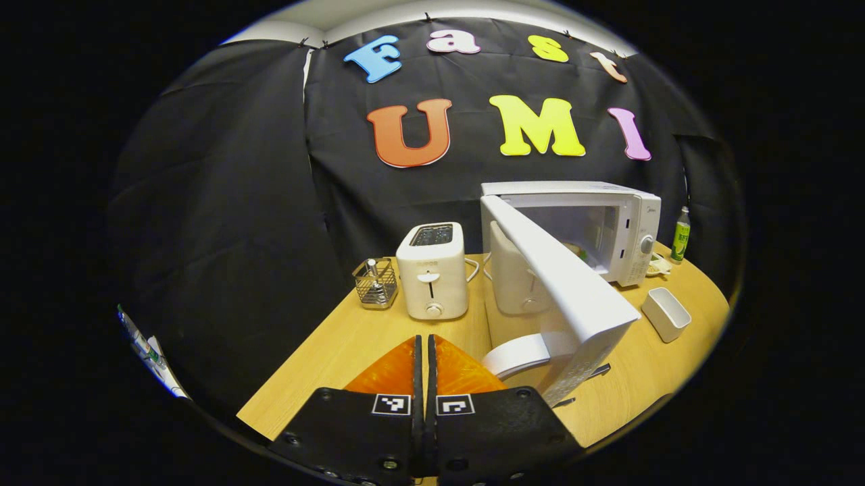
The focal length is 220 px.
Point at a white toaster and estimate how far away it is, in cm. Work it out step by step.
Position in the image: (430, 252)
Edges: (400, 274), (465, 268)
Apparent span = √((465 - 400)² + (274 - 268)²) = 65 px
True span ≈ 10.7 cm
Depth = focal length · true span / apparent span = 220 · 10.7 / 65 = 36.2 cm
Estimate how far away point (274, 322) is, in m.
0.547
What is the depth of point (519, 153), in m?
0.628
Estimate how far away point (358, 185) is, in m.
0.689
